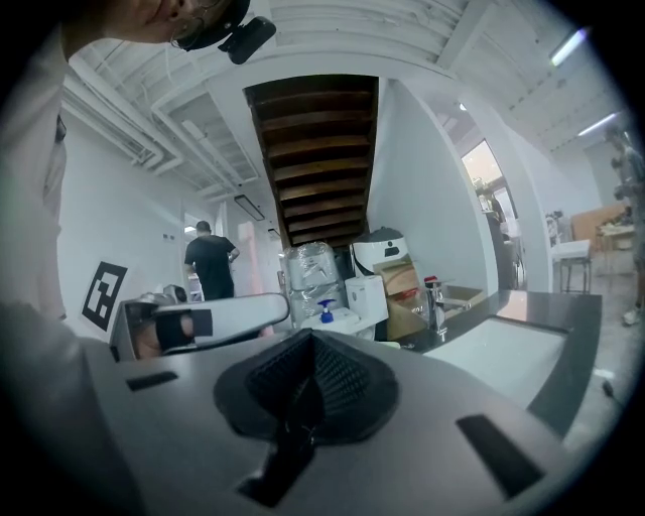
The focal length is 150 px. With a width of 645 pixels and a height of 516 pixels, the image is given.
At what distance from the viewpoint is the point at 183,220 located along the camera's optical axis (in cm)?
158.3

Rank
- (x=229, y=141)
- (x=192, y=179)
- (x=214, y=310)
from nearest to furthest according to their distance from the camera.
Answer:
1. (x=214, y=310)
2. (x=229, y=141)
3. (x=192, y=179)

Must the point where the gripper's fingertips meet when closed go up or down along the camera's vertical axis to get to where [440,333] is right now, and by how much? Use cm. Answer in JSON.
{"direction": "down", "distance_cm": 19.0}

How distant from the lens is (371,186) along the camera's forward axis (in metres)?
1.87

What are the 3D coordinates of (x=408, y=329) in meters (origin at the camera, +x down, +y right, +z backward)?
(0.446, 0.559, -0.811)

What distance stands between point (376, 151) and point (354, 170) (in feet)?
1.18

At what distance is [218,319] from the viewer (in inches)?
3.96

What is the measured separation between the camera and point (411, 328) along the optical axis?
2.564ft

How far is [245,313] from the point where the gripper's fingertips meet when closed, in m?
0.05

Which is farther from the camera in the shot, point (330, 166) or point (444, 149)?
point (330, 166)

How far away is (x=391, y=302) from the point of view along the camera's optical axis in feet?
3.35

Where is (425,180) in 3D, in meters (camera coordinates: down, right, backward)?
(-0.618, 0.870, -1.007)

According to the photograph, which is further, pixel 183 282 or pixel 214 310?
pixel 183 282

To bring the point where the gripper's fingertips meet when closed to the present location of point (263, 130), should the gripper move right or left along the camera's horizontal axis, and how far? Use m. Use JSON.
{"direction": "left", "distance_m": 0.517}

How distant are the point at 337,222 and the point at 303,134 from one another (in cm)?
124.4

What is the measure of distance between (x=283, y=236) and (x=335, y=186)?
1073mm

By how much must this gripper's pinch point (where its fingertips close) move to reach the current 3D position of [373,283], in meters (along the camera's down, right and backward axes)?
(0.134, 0.394, -0.920)

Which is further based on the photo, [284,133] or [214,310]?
[284,133]

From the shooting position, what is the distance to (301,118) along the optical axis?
1.18 meters

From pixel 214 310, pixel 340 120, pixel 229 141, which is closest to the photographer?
pixel 214 310

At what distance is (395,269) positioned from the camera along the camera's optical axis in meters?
1.11

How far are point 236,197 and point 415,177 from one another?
8.261 ft

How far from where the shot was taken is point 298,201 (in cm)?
192.9

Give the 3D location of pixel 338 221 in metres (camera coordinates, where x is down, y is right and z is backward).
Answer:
(-0.535, 0.294, -2.217)

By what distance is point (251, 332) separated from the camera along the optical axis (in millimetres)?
112

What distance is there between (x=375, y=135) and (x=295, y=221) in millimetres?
1512

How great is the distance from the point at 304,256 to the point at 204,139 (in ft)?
5.15
